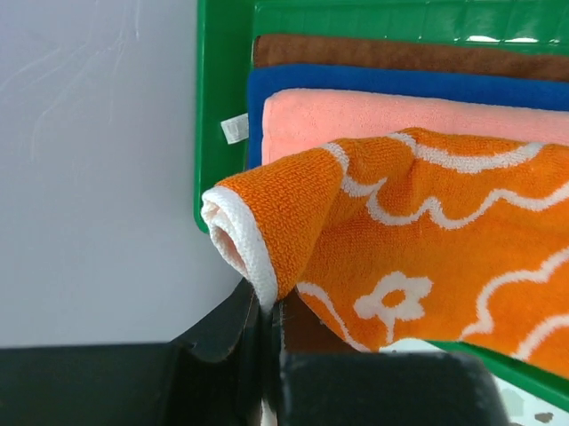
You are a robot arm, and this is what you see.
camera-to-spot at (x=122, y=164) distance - 0.306 m
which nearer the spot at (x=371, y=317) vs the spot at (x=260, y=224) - The spot at (x=260, y=224)
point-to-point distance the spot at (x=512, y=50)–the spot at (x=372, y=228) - 0.162 m
